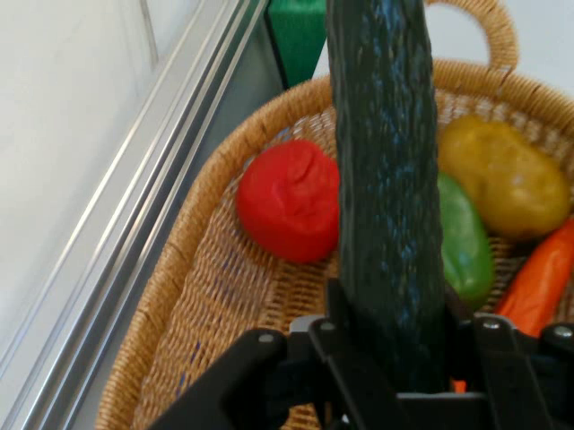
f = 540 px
Which is the far one, the surface at (33,154) or the red pepper @ (289,198)? the surface at (33,154)
Taking 130cm as the threshold, is the surface at (284,65) beyond it from the camera? Return a boolean. false
How far away from the viewer does the surface at (297,262) sit? Use centimetres. 37.4cm
The red pepper @ (289,198) to the surface at (352,184), how far? Use centimetres. 18.2cm
For this image, determine the depth of the surface at (352,184). Use centimetres. 14.9cm
